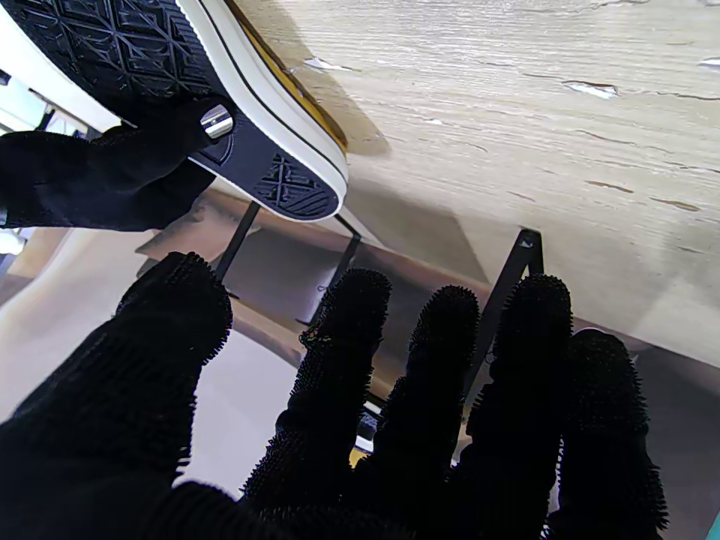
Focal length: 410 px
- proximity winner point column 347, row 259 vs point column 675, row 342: point column 675, row 342
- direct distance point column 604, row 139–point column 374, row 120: 13.6 centimetres
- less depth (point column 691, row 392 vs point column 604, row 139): point column 604, row 139
